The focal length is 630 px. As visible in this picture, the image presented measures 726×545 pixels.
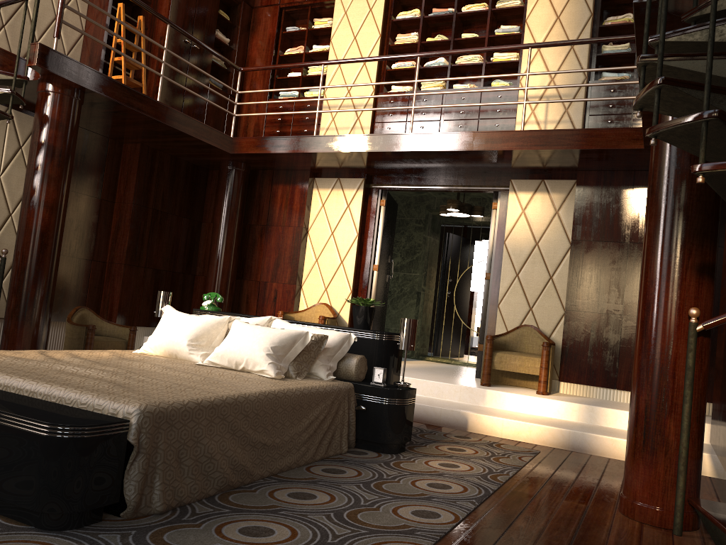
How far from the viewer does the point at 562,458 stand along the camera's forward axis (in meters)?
3.93

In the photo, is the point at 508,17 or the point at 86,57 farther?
the point at 508,17

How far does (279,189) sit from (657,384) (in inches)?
189

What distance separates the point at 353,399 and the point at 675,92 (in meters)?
2.16

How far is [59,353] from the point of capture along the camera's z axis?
319 centimetres

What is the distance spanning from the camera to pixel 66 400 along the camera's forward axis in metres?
2.20

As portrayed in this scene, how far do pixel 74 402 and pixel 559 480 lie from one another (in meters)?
2.42

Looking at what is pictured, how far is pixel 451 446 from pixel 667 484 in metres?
1.43

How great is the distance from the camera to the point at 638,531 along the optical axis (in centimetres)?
257

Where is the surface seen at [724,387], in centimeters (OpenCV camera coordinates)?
(166, 53, 290)

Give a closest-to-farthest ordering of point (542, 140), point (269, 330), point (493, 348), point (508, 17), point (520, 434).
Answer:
point (269, 330) < point (520, 434) < point (542, 140) < point (493, 348) < point (508, 17)

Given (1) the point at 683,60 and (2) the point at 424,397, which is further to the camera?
(2) the point at 424,397

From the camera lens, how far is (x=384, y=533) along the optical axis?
7.19ft

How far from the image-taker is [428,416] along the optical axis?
4663 millimetres

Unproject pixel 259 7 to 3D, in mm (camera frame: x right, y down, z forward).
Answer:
(-1208, -3100, 7361)

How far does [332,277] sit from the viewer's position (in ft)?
21.3

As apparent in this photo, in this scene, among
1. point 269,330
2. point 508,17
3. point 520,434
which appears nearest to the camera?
point 269,330

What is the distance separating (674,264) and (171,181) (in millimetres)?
5291

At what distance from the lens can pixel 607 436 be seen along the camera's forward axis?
13.6ft

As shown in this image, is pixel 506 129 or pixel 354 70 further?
pixel 354 70

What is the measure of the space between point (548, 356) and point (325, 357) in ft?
7.42

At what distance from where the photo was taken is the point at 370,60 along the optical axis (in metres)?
5.77

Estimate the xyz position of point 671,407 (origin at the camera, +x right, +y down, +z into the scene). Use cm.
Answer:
(132, 58, 270)
